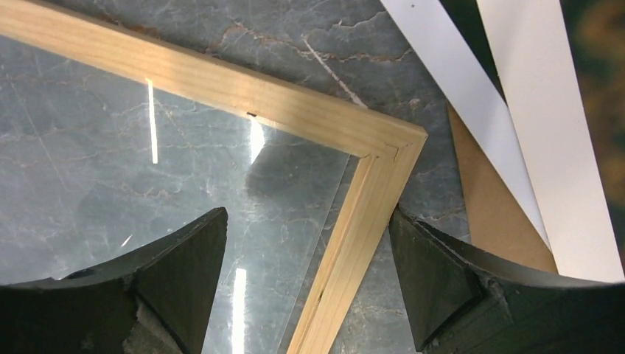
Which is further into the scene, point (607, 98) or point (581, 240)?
Point (581, 240).

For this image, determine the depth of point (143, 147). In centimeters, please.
Approximately 16.8 cm.

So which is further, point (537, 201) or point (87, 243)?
Point (87, 243).

